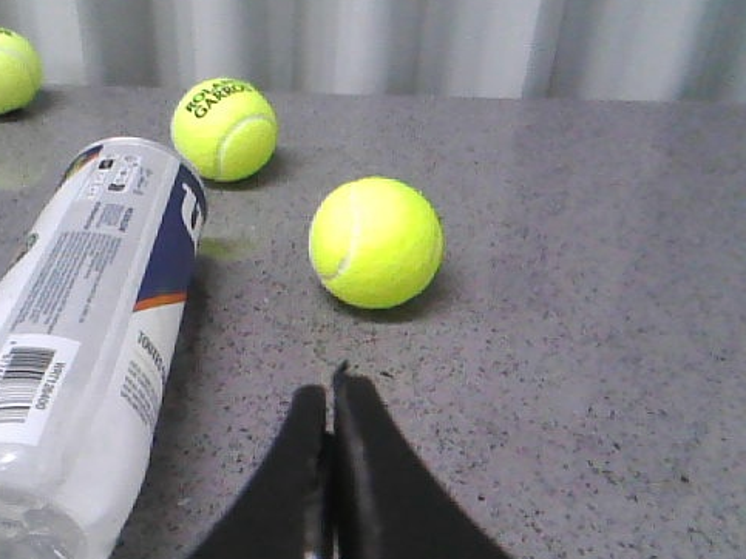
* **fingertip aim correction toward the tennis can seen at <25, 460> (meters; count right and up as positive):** (-0.09, -0.07)
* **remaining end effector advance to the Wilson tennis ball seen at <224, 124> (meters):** 0.36
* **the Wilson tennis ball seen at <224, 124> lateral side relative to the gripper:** left
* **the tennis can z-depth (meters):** 0.22
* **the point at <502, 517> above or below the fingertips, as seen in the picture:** below
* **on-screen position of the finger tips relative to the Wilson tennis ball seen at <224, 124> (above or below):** below
